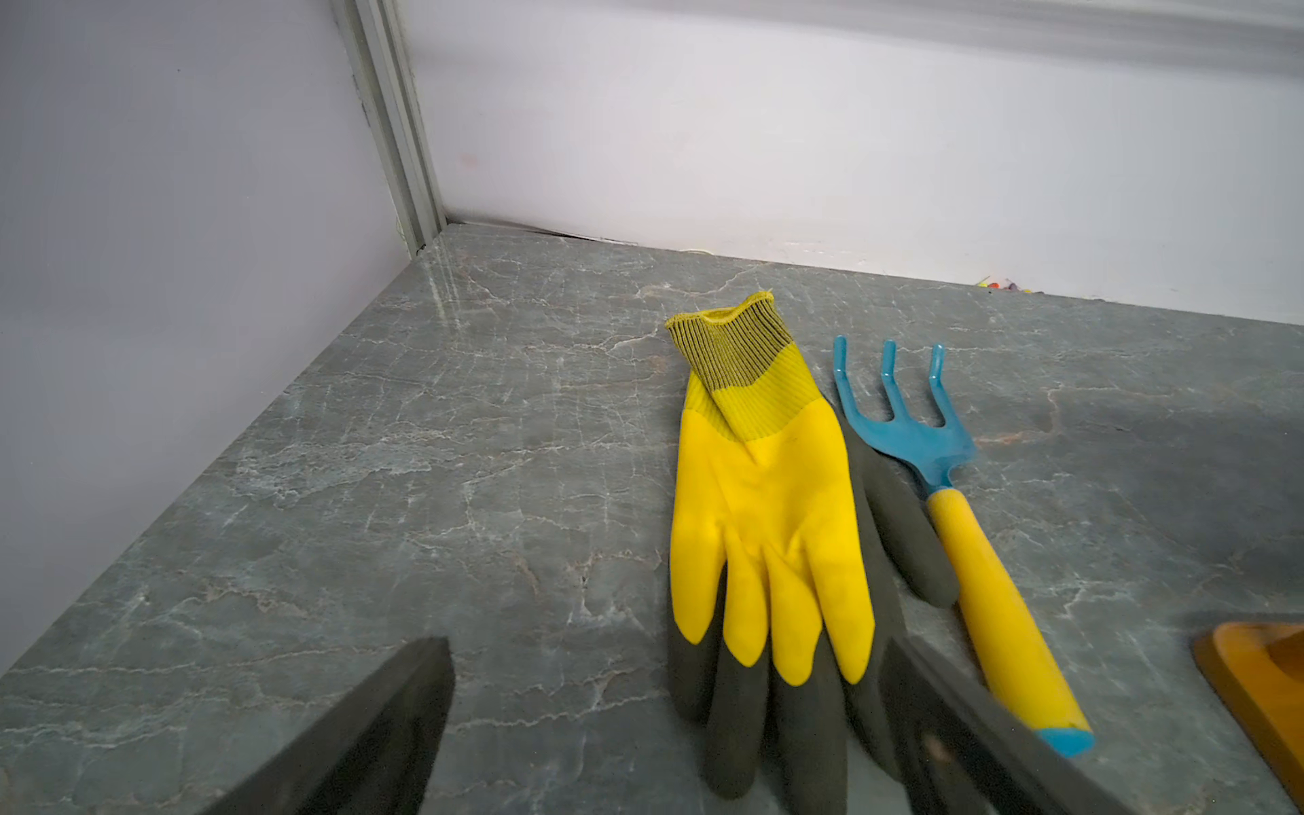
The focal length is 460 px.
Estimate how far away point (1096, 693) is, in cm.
18.5
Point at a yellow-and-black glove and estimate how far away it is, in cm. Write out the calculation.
Pixel: (771, 550)
Opposite edges: (670, 553), (942, 551)
Span in pixels = √((942 − 670)² + (553 − 551)²) = 272 px
True span ≈ 12.0 cm
Depth = focal length × true span / span in pixels = 460 × 12.0 / 272 = 20.3 cm
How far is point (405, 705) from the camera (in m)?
0.086
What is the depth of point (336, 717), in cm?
7.2
